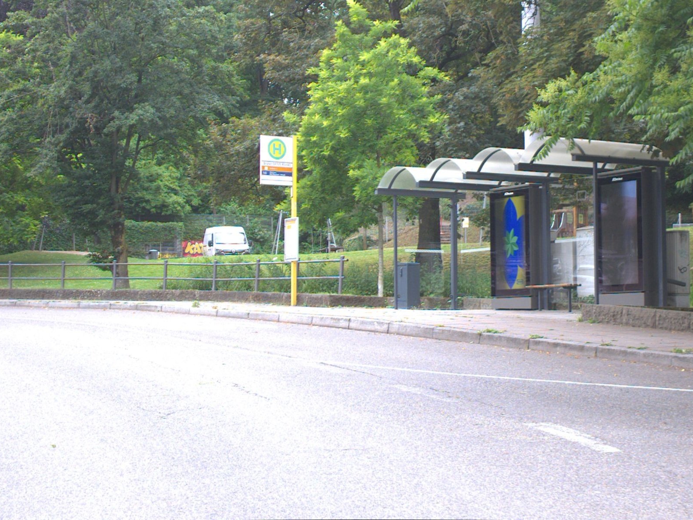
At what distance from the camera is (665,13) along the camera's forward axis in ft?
56.6

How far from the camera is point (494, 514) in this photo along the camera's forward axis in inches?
324

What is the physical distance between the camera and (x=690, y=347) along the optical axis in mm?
17959

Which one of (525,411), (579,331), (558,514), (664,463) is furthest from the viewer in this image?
(579,331)

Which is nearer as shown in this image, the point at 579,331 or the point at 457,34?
the point at 579,331

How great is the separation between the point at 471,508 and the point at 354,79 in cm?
2689

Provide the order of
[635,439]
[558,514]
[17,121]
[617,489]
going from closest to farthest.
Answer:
[558,514]
[617,489]
[635,439]
[17,121]

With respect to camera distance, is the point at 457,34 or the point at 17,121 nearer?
the point at 17,121

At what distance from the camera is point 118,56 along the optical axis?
4036 cm

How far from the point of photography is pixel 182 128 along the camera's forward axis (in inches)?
1495

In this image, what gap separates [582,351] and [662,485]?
9.23 m

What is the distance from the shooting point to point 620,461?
32.8ft

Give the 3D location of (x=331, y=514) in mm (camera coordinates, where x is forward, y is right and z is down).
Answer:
(8291, -85, 1412)

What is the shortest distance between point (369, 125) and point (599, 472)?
996 inches

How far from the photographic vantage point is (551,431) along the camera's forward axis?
1137cm

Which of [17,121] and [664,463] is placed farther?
[17,121]

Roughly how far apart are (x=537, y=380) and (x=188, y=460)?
6.05m

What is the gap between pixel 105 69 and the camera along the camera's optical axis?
38.0 meters

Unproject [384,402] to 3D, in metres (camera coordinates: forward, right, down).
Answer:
(13.38, 0.34, 1.28)

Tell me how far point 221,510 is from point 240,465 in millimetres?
1624

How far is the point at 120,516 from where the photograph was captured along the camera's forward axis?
8.25 metres

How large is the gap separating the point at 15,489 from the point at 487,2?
14276 millimetres

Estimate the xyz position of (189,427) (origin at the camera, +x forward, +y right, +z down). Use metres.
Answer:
(11.83, -1.25, 1.32)
